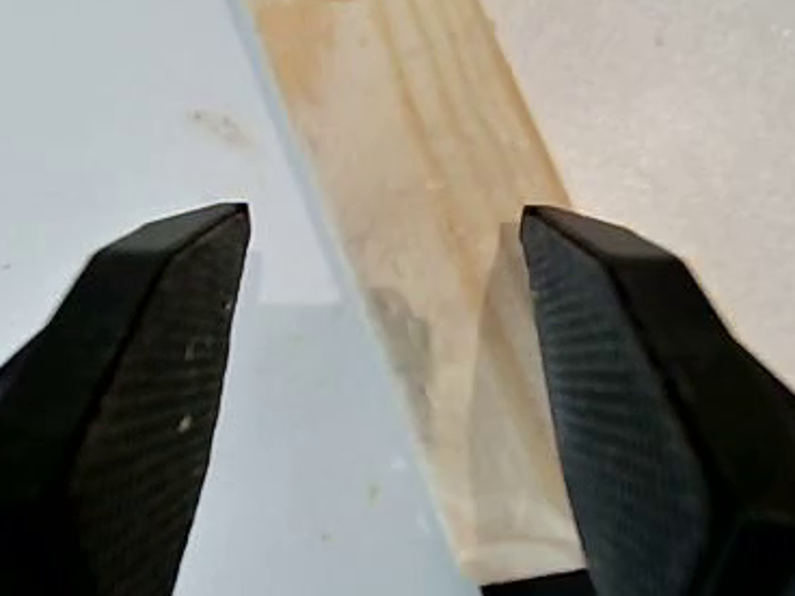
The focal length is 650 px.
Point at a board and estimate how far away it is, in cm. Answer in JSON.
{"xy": [426, 154], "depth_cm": 10.8}
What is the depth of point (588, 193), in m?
0.116
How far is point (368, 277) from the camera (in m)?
0.108
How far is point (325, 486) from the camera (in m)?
0.114
